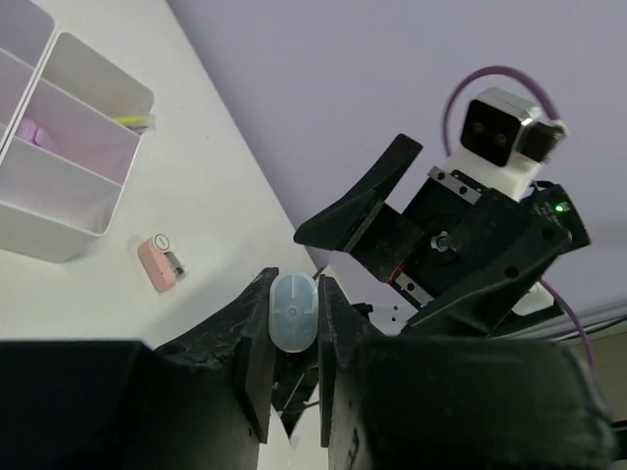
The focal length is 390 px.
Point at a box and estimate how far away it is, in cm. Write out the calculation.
Pixel: (60, 195)
Edges: (76, 38), (76, 255)
Size in pixels = 255 - 38 = 217 px
Actual size: about 19.4 cm
Distance from the camera = focal length * actual size / size in pixels = 390 * 19.4 / 217 = 34.9 cm
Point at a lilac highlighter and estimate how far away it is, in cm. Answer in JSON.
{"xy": [29, 131], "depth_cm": 30.4}
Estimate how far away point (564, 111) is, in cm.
64.1
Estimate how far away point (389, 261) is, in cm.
29.1
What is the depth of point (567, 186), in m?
0.663
